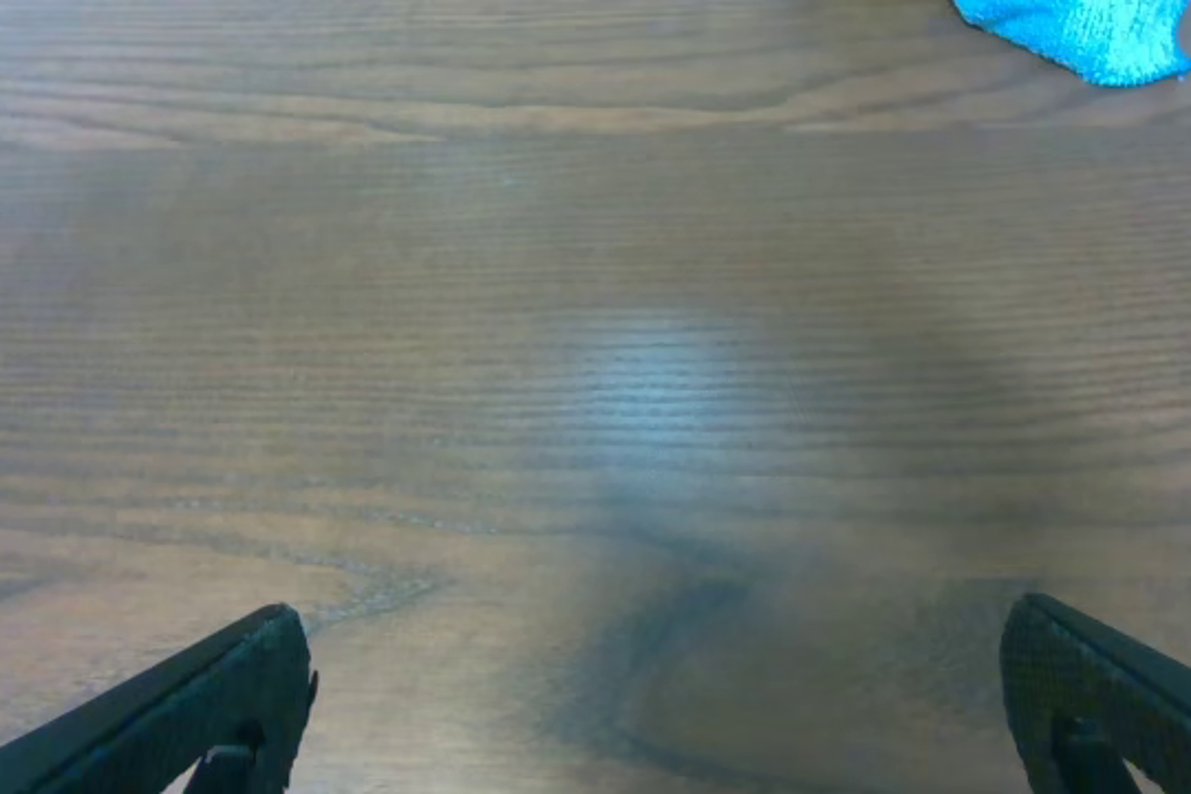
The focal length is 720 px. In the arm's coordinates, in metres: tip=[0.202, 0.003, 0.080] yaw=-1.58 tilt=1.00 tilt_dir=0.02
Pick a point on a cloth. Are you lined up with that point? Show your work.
Cloth: pixel (1110, 36)
Spot straight below the gripper: (653, 743)
Gap right in the picture: about 0.186 m
Gap up in the picture: about 0.257 m
Picture right, in the arm's axes = (cos(yaw), sin(yaw)) = (cos(-1.58), sin(-1.58)) = (-0.009, -1.000)
Picture up, in the arm's axes = (-sin(yaw), cos(yaw)) = (1.000, -0.009)
Move = gap right * picture right + gap up * picture up = 0.186 * (-0.009, -1.000) + 0.257 * (1.000, -0.009) = (0.255, -0.188) m
Goal = tip + move = (0.202, 0.003) + (0.255, -0.188) = (0.457, -0.185) m
Length of the move = sqrt(0.255^2 + (-0.188)^2) = 0.317 m
Lined up (within 0.02 m)? 0.317 >= 0.02, so no
